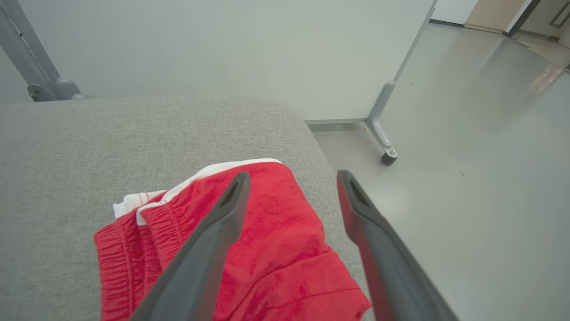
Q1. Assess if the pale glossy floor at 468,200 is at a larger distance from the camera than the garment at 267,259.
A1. yes

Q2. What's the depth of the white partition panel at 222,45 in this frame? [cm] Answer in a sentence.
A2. From where the picture was taken, the white partition panel at 222,45 is about 55.1 centimetres away.

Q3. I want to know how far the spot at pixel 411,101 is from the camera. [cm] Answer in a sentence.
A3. From the viewpoint of this photo, the spot at pixel 411,101 is 119.0 centimetres away.

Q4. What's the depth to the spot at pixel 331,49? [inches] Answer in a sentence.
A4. Relative to the camera, the spot at pixel 331,49 sits at a depth of 24.8 inches.

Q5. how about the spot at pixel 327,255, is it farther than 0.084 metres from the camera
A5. yes

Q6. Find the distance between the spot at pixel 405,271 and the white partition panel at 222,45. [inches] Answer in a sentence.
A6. As the crow flies, the spot at pixel 405,271 to the white partition panel at 222,45 is 24.2 inches.

